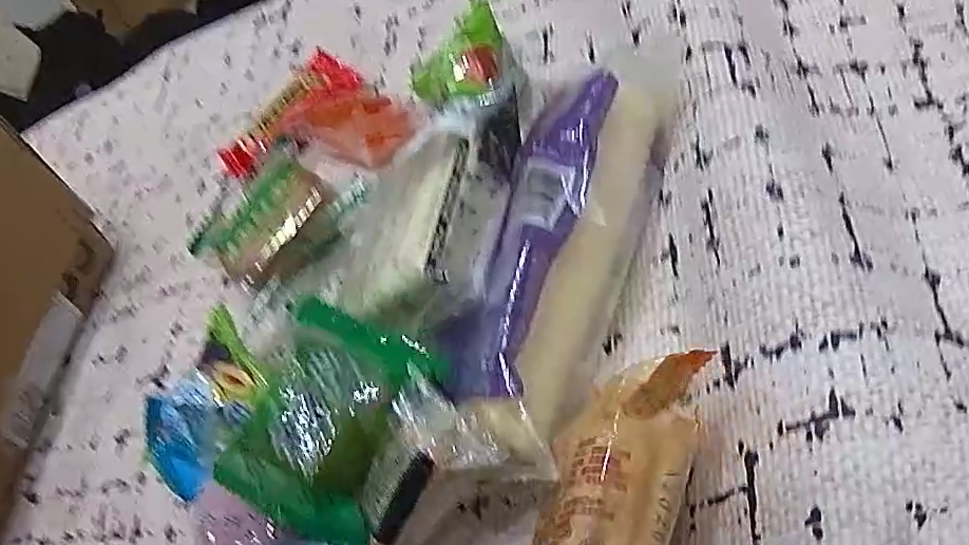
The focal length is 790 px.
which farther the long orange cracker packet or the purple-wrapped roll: the purple-wrapped roll
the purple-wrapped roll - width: 35 mm
